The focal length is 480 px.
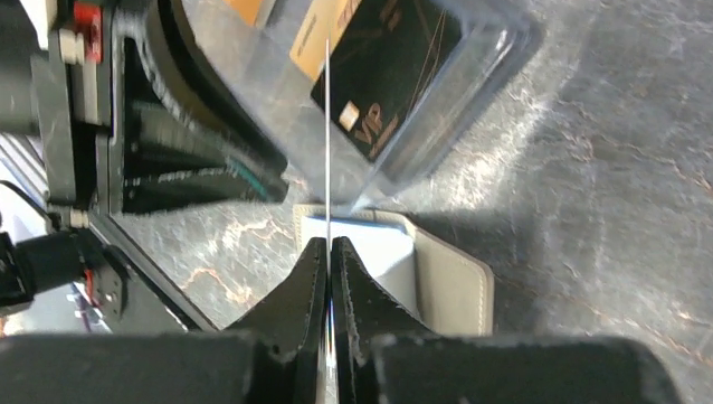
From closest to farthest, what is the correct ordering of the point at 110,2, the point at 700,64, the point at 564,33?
the point at 110,2 → the point at 700,64 → the point at 564,33

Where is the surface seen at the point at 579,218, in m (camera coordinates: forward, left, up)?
(0.205, -0.093, -0.007)

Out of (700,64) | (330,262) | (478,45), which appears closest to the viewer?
(330,262)

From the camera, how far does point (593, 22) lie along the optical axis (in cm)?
18.5

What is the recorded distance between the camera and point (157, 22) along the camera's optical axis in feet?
0.52

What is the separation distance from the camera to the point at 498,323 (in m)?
0.24

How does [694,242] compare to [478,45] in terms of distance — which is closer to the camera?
[694,242]

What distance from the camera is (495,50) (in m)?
0.21

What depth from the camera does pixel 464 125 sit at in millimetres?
227

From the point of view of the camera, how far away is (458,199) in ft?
0.78

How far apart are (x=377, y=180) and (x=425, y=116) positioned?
0.168 ft

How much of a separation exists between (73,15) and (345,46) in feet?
0.40

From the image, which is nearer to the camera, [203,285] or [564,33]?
[564,33]

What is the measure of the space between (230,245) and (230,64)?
137 mm

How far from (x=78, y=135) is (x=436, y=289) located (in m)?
0.16

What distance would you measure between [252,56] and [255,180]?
116 mm

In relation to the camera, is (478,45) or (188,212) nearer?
(478,45)

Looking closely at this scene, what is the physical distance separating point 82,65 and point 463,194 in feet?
0.56

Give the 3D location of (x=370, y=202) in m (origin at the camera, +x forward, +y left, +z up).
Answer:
(0.273, -0.008, 0.000)

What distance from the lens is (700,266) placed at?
18.3 cm

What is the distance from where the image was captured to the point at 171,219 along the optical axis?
42.2cm

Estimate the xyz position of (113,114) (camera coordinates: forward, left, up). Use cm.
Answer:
(16.9, 8.8, 3.1)

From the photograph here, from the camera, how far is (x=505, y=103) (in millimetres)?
213
